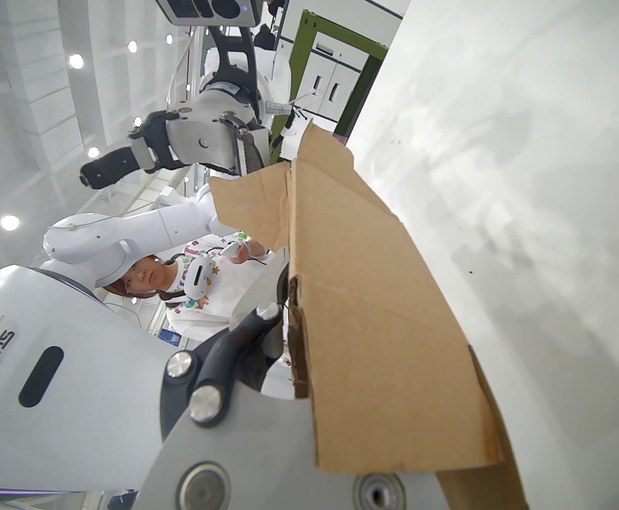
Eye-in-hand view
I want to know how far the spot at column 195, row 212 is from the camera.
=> It's about 50.8 cm away.
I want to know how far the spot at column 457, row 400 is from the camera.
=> It's about 7.2 cm away.
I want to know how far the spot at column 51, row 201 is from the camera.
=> It's about 353.3 cm away.
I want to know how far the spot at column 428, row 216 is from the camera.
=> It's about 25.9 cm away.
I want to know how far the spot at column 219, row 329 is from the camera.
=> It's about 85.4 cm away.
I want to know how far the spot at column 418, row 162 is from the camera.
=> It's about 29.0 cm away.
